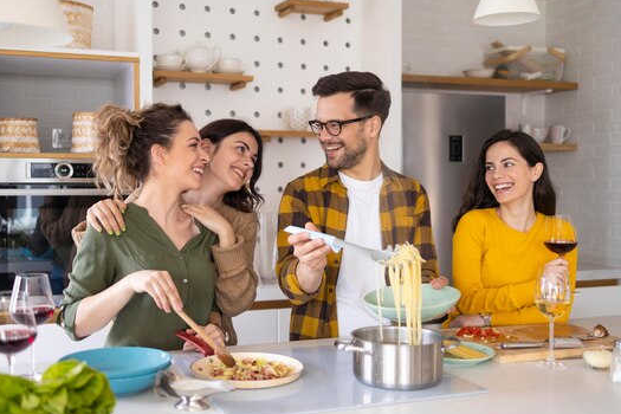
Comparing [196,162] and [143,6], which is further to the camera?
[143,6]

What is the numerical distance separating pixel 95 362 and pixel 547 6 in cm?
486

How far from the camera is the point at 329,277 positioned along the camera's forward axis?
2695 mm

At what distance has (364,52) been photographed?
14.9ft

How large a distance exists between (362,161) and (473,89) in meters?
2.74

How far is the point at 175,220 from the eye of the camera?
236 cm

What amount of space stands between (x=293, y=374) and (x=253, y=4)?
3059mm

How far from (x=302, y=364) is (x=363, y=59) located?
3020mm

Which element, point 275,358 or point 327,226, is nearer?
point 275,358

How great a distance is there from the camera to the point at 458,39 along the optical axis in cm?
529

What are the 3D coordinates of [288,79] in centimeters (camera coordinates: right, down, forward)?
(-13, -76, 444)

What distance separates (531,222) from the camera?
9.76 ft

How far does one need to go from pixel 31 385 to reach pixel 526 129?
454 centimetres

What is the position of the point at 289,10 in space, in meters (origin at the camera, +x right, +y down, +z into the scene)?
(-0.12, -1.13, 4.26)

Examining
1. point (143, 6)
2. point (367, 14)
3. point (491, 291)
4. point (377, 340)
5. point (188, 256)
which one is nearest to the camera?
point (377, 340)

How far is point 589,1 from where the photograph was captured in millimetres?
5238

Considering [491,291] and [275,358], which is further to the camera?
[491,291]

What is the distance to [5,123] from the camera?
3520 mm

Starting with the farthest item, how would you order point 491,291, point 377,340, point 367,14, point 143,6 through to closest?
point 367,14 > point 143,6 > point 491,291 > point 377,340

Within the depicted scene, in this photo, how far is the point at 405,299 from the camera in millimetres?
1856

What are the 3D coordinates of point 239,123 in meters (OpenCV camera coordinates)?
(-0.27, -0.31, 2.81)

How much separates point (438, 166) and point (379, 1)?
1063 millimetres

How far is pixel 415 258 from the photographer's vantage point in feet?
6.21
